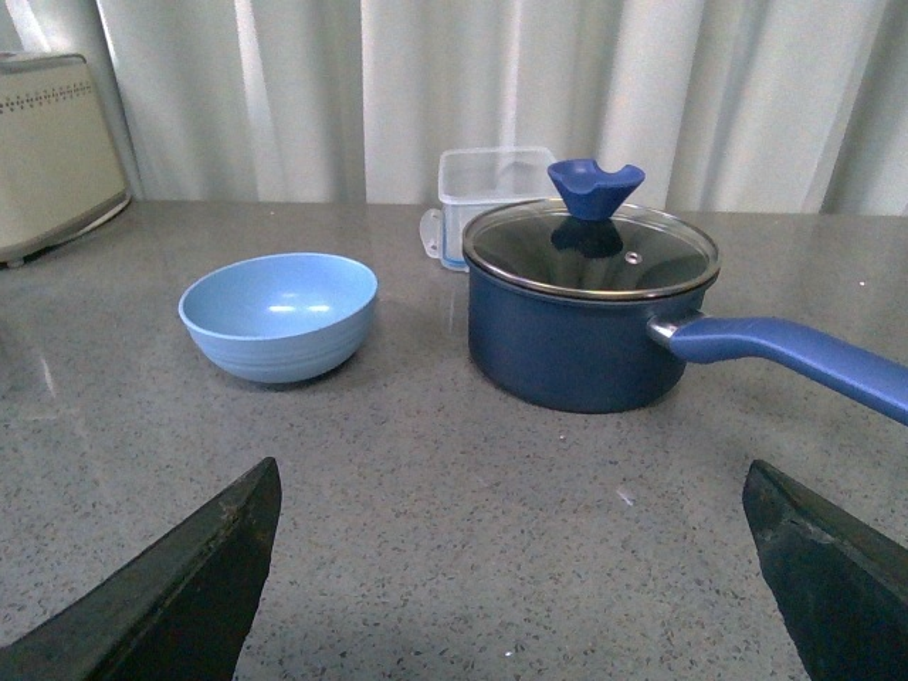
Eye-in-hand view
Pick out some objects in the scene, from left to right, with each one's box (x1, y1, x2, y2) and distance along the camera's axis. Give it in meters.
1. white curtain: [0, 0, 908, 214], 0.677 m
2. beige toaster: [0, 52, 131, 267], 0.620 m
3. light blue bowl: [179, 253, 377, 383], 0.453 m
4. clear plastic container: [420, 146, 559, 271], 0.726 m
5. blue pot with lid: [463, 159, 908, 424], 0.316 m

